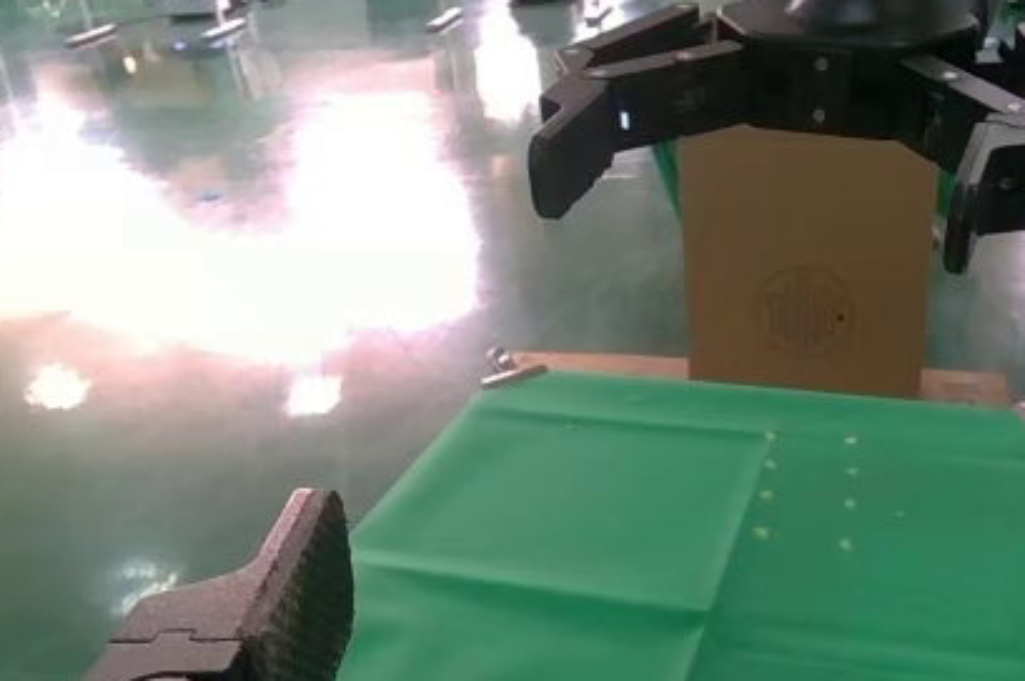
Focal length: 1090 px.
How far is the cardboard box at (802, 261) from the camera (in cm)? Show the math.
Actual size: about 35.3 cm
Edges: (685, 253), (927, 270)
Size in the image = sqrt((927 - 685)^2 + (270 - 253)^2) = 243 px
Depth = focal length * actual size / size in the image = 1090 * 35.3 / 243 = 158.3 cm
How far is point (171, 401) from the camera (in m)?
2.480
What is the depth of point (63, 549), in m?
2.047
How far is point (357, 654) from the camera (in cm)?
79.1
